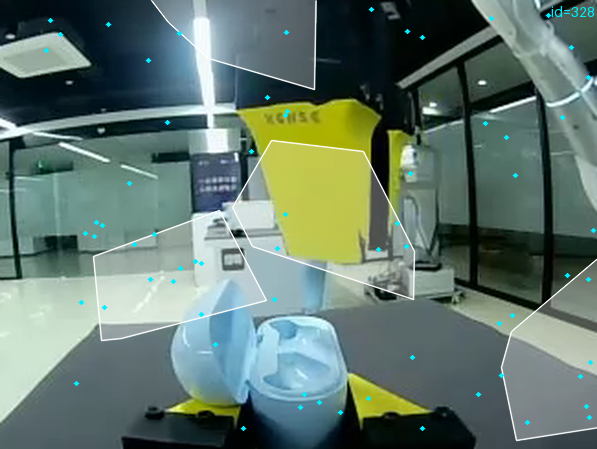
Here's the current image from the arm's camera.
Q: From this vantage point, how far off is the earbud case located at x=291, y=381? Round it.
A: Approx. 9 cm
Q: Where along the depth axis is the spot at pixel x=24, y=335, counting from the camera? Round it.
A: Approx. 236 cm
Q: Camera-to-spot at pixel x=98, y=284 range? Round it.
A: Approx. 427 cm
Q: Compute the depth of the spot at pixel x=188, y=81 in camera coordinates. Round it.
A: Approx. 467 cm
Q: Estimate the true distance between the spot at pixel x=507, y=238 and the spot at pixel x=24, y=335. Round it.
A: Approx. 405 cm
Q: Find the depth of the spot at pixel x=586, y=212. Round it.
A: Approx. 215 cm
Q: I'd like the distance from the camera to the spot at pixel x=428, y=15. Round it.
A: Approx. 310 cm
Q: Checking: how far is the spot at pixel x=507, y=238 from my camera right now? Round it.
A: Approx. 300 cm
